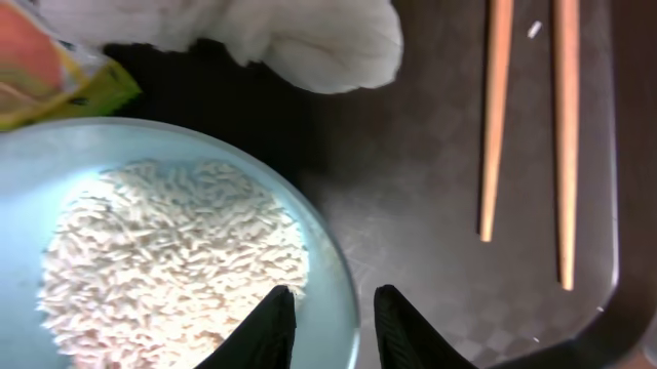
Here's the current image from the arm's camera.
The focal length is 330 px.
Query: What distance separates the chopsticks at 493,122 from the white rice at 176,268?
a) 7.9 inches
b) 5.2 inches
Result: b)
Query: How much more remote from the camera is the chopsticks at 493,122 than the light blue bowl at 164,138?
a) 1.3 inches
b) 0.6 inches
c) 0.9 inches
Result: a)
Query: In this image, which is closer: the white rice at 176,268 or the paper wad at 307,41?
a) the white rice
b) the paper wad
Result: b)
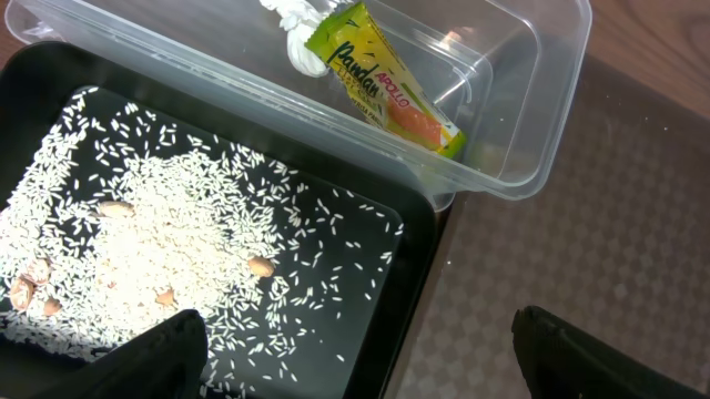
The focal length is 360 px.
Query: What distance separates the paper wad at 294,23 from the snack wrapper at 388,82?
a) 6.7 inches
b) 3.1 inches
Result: b)
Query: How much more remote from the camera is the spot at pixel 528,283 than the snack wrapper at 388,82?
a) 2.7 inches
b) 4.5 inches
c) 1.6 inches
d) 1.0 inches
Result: c)
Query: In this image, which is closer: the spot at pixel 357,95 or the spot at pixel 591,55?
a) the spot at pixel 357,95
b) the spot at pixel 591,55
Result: a)
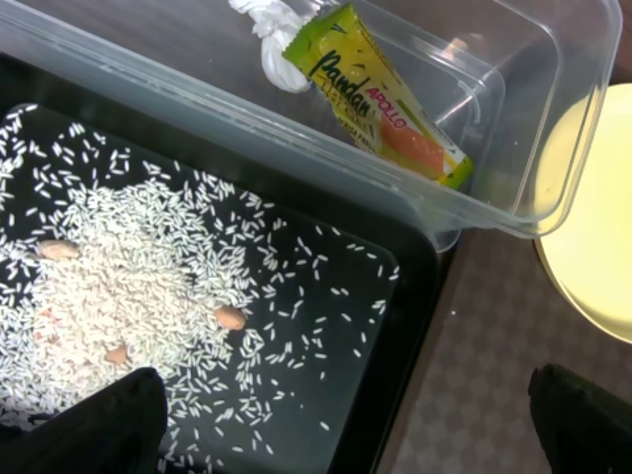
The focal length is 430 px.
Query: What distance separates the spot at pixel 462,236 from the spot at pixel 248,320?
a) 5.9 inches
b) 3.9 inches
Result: a)
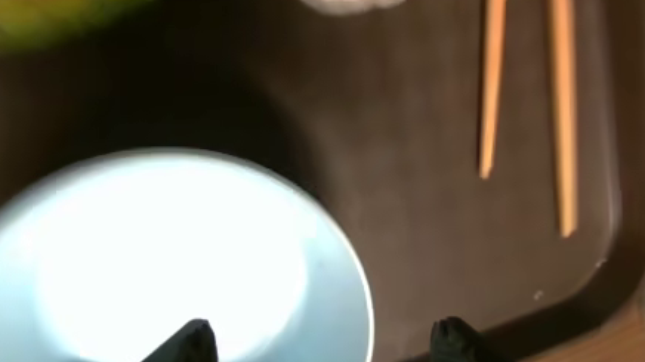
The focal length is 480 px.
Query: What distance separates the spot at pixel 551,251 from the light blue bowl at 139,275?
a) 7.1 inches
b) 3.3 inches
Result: a)
